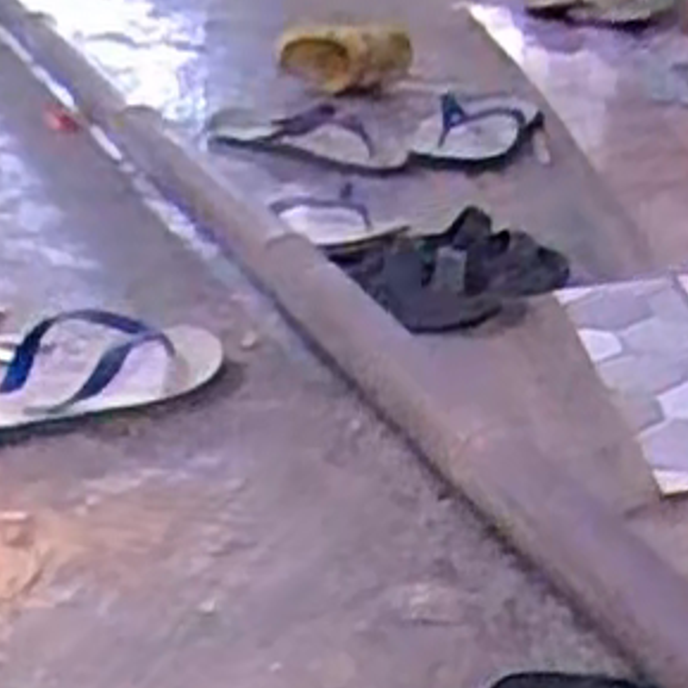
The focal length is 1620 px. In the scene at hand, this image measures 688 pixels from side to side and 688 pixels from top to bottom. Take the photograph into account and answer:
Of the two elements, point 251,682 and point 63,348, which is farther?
point 63,348

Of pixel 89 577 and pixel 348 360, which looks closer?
pixel 89 577

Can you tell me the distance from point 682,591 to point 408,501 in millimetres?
236

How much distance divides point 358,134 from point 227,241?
419 mm

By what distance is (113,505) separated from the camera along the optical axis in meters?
1.237

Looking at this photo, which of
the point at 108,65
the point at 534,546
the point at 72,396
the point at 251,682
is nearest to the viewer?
the point at 251,682

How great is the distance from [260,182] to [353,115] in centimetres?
26.3

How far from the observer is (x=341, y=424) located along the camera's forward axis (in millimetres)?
1339

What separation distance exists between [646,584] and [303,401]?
358 millimetres

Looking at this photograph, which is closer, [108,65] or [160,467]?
[160,467]

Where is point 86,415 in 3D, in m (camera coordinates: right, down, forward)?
(-0.209, 0.060, 1.347)

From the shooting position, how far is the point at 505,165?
77.33 inches

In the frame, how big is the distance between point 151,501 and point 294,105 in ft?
2.755

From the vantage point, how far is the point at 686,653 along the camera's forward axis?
1.063 m

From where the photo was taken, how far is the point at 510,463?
122.9cm

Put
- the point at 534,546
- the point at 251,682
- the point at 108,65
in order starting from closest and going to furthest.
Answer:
1. the point at 251,682
2. the point at 534,546
3. the point at 108,65

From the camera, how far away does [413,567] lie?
1.195 metres

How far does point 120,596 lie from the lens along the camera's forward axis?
1138 mm

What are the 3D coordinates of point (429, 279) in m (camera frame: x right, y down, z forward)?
(0.082, -0.060, 1.555)

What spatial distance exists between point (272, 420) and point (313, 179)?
52.0 centimetres

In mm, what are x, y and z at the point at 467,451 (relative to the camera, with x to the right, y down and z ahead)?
(92, 80, 1203)

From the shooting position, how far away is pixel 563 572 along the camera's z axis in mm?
1159

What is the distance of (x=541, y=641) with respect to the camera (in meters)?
1.074
